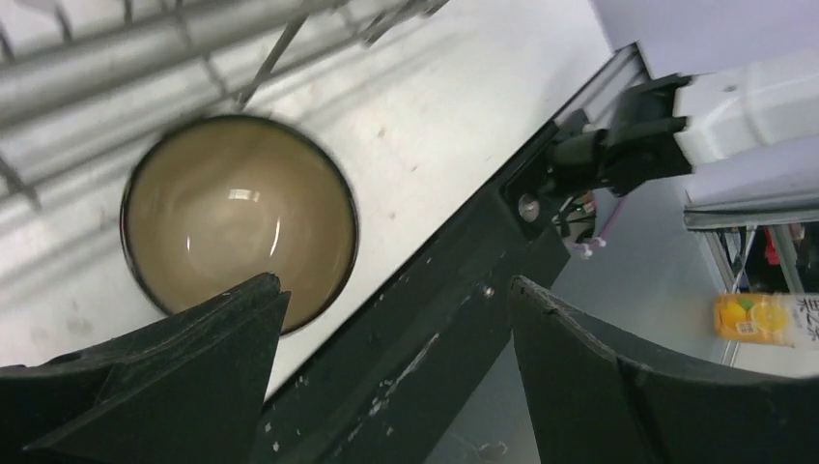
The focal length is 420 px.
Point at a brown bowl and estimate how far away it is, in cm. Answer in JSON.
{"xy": [240, 217], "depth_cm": 26.7}
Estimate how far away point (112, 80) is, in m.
0.245
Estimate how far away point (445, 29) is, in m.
0.408
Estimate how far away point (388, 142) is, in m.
0.356
